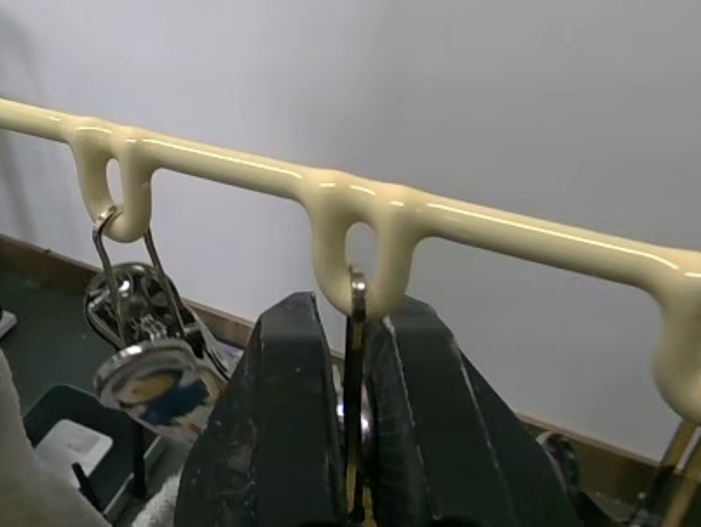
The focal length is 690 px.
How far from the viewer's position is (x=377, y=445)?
3.22 inches

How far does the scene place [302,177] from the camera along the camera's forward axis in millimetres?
100

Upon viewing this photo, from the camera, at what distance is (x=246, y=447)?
0.067 meters

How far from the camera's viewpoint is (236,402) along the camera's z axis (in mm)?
73

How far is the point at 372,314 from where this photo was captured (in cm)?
9.4

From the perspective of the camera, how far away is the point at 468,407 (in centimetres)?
7.4

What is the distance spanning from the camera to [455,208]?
0.097 meters

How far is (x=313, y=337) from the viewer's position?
0.081m

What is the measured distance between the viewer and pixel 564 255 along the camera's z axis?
0.097 m
